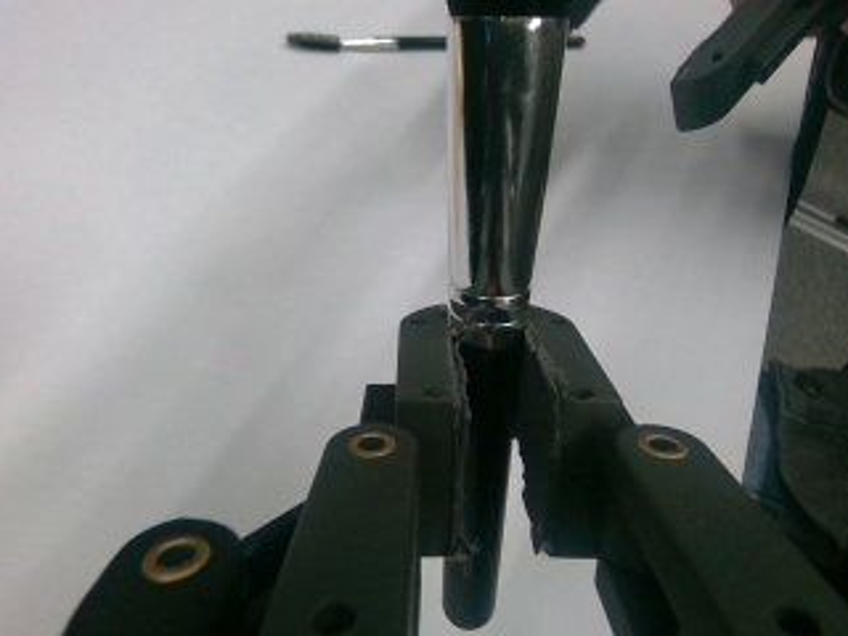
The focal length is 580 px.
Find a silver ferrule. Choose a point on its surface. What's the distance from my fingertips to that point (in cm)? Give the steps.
Where the fingertips would meet: at (481, 356), depth ≈ 11.4 cm
Silver ferrule: at (504, 49), depth ≈ 7.3 cm
Ahead = object depth - fingertip depth = 7.3 - 11.4 = -4.1 cm
Right of the fingertips ≈ 0.0 cm
Down from the fingertips ≈ -4.2 cm
Distance = sqrt(ahead^2 + right^2 + down^2) = sqrt((-4.1)^2 + 0.0^2 + (-4.2)^2) = 5.9 cm
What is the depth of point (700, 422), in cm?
22.4
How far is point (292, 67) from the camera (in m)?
0.28
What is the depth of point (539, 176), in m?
0.08
